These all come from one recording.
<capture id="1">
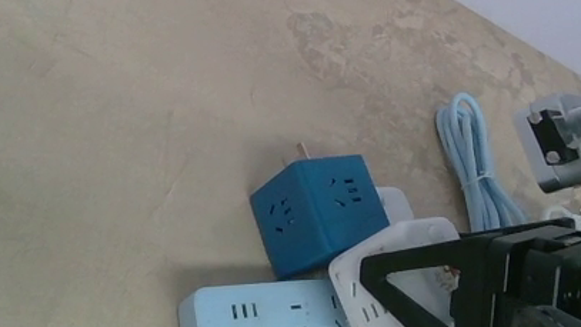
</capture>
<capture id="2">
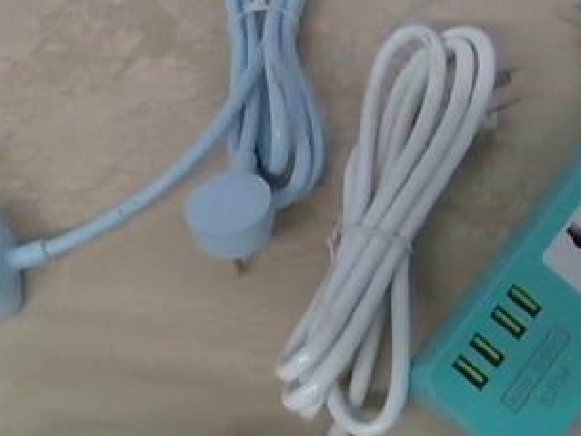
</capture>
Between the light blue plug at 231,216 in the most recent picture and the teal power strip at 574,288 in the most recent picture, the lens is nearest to the teal power strip.
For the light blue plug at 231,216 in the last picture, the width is 1.3 in.
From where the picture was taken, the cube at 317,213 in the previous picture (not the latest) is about 12.8 in away.
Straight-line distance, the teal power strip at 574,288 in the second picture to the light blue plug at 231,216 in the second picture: 5.1 in.
